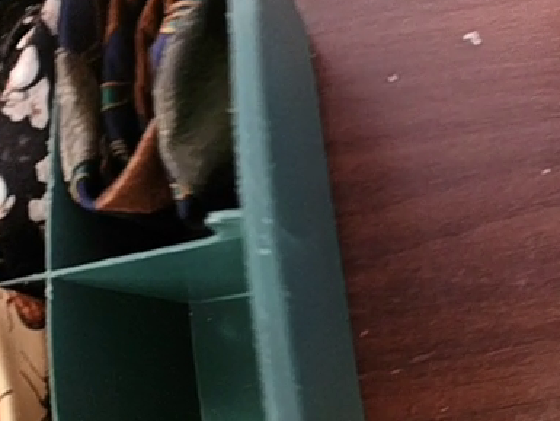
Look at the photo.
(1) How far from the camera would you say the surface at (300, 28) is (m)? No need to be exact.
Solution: Looks like 0.16 metres.
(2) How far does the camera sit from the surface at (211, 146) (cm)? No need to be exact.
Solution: Somewhere near 11 centimetres.
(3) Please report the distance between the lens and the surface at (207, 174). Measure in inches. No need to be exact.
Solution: That's 4 inches.
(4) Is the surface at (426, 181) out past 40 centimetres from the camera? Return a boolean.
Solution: false
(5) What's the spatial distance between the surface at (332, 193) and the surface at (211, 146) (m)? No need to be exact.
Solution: Best guess: 0.06 metres.
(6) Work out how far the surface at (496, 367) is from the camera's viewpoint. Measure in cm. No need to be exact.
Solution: It's about 13 centimetres away.
